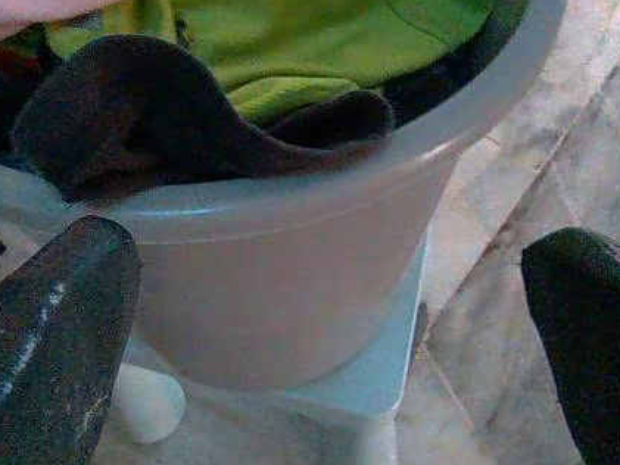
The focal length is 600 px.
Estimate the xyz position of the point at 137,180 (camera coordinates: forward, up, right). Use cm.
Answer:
(16.8, 1.5, -5.0)

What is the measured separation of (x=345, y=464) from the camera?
1.905 ft

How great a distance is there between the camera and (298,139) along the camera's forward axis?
17.7 cm

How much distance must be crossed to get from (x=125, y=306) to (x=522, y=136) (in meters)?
0.902

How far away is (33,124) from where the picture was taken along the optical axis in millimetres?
142

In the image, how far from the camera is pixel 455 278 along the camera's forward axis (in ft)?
2.595

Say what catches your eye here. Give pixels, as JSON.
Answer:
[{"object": "laundry basket", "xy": [301, 267]}]

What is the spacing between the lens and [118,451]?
0.675m

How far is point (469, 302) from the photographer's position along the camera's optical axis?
0.774 meters

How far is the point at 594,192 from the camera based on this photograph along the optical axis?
858 mm

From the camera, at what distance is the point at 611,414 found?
0.080m

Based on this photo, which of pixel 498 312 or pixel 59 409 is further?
pixel 498 312

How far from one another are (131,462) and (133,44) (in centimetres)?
63.0

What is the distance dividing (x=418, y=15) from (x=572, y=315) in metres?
0.203

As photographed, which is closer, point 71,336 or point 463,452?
point 71,336

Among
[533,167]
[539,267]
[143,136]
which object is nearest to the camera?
[539,267]

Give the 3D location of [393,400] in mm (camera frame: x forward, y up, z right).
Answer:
(435, -123, 61)

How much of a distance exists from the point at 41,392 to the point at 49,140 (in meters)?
0.095
